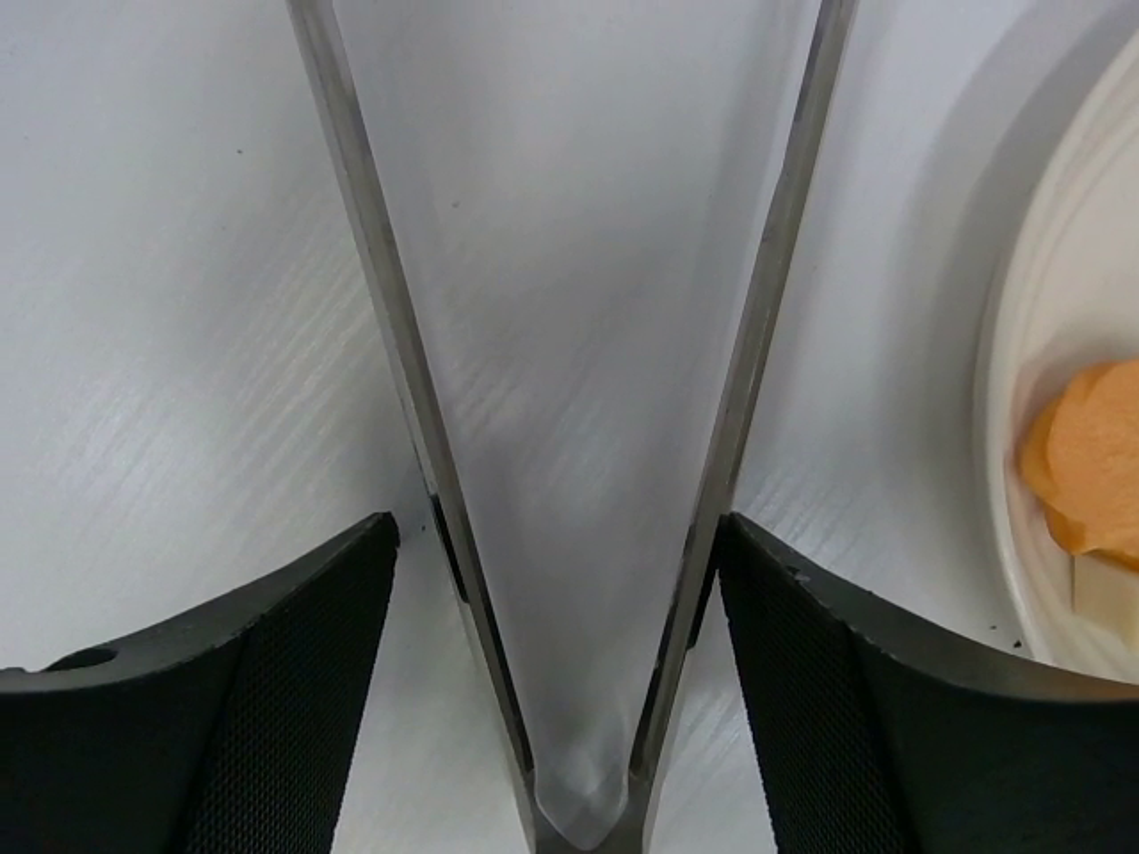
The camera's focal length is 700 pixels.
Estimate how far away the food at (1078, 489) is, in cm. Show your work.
Actual span ~ 4.9 cm
Endpoints: (1078, 374), (1078, 612)
Apparent span = 612 - 374 = 238 px
Depth = focal length * actual span / apparent span = 700 * 4.9 / 238 = 14.4 cm
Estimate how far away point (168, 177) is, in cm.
14.4
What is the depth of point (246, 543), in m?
0.151
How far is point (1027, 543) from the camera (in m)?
0.139
